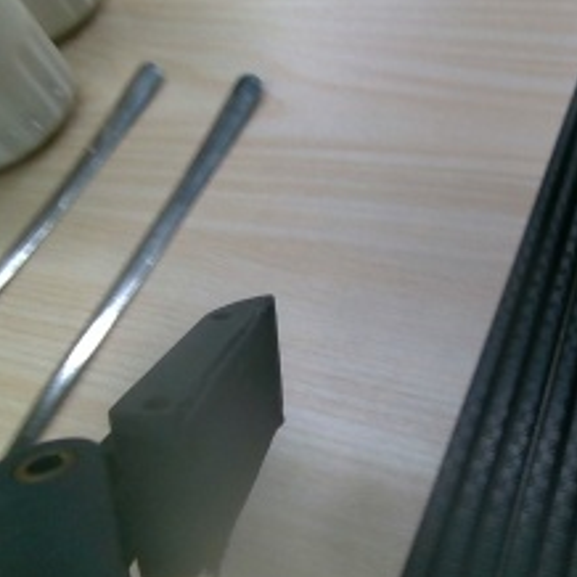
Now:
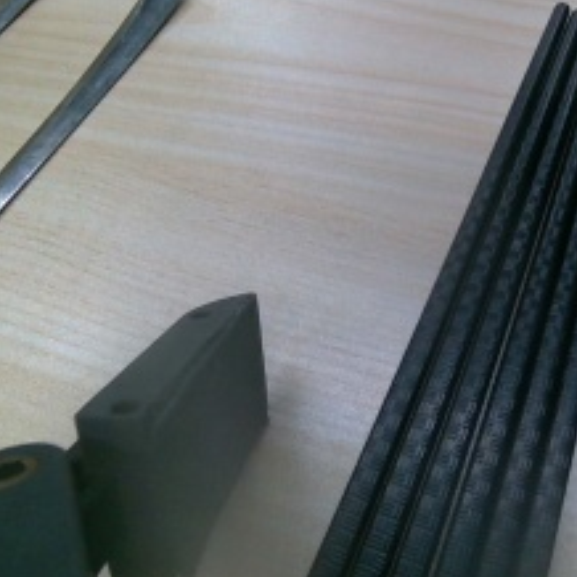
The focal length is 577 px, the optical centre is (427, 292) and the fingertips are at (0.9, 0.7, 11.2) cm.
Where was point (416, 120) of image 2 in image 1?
[463, 188]
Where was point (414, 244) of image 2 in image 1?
[467, 301]
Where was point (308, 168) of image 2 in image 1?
[373, 239]
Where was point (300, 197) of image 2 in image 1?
[368, 265]
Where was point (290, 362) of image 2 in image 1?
[371, 407]
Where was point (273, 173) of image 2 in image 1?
[345, 245]
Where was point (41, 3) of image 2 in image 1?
[146, 113]
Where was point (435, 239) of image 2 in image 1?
[485, 295]
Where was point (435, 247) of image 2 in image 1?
[485, 302]
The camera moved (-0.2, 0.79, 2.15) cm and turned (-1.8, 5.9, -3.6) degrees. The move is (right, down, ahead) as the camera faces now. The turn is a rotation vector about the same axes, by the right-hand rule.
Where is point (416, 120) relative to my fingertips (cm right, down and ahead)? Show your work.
Same point in image 1: (463, 188)
Lens distortion: small
With the camera's turn undone = (463, 188) rotated by (1.8, -5.9, 3.6) degrees = (411, 170)
Shift in y = 170 - 120 = 50 px
Pixels from centre = 170 - 292 = -122 px
Depth = (focal length * move down - pixels from centre * move ahead) / shift = (577 * 0.79 - (-122) * 2.15) / 50 = (455.83 - (-262.3)) / 50 = 718.13 / 50 = 14.4 cm
Right of the camera = (x - centre x) * depth / focal length = (416 - 427) * 14.4 / 577 = -0.3 cm
Down from the camera = (y - centre y) * depth / focal length = (120 - 292) * 14.4 / 577 = -4.3 cm
Offset = (right, down, depth) - fingertips = (-0.3, -4.3, 14.4) - (0.9, 0.7, 11.2) = (-1.2, -5.0, 3.2) cm
If I closed now, would that point be between the fingertips? no
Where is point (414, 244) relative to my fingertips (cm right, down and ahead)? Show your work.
Same point in image 1: (467, 301)
Lens distortion: small
With the camera's turn undone = (467, 301) rotated by (1.8, -5.9, 3.6) degrees = (407, 283)
Shift in y = 283 - 244 = 39 px
Pixels from centre = 283 - 292 = -9 px
Depth = (focal length * move down - pixels from centre * move ahead) / shift = (577 * 0.79 - (-9) * 2.15) / 39 = (455.83 - (-19.35)) / 39 = 475.18 / 39 = 12.2 cm
Right of the camera = (x - centre x) * depth / focal length = (414 - 427) * 12.2 / 577 = -0.3 cm
Down from the camera = (y - centre y) * depth / focal length = (244 - 292) * 12.2 / 577 = -1.0 cm
Offset = (right, down, depth) - fingertips = (-0.3, -1.0, 12.2) - (0.9, 0.7, 11.2) = (-1.2, -1.7, 1.0) cm
If I closed now, would that point be between the fingertips? maybe
